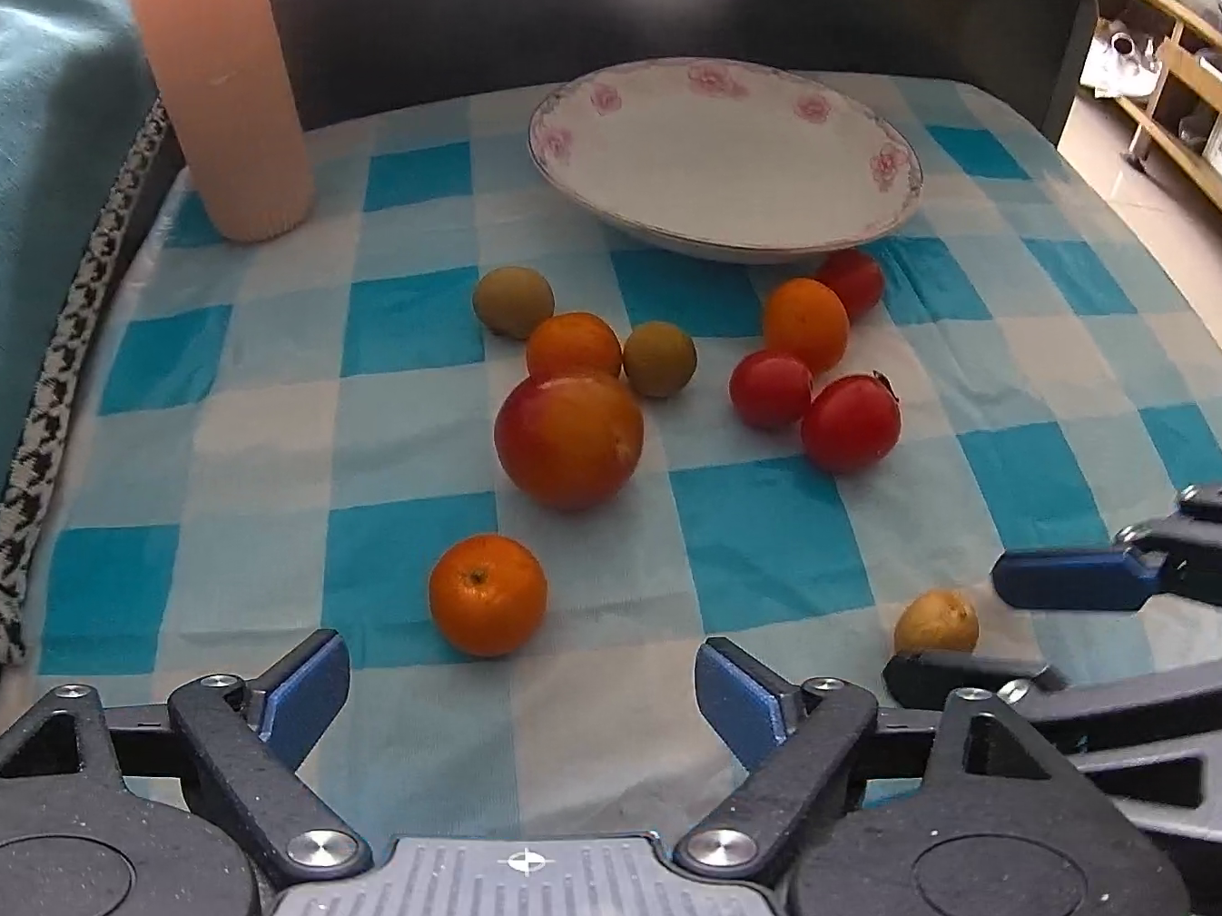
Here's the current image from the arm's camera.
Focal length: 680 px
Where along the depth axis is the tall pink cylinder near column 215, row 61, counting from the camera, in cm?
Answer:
That's 22 centimetres.
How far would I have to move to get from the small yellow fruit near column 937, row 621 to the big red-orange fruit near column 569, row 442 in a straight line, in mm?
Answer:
Somewhere around 117 millimetres.
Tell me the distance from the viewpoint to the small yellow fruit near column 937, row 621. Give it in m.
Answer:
0.16 metres or so.
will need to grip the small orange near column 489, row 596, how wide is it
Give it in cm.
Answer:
About 3 centimetres.
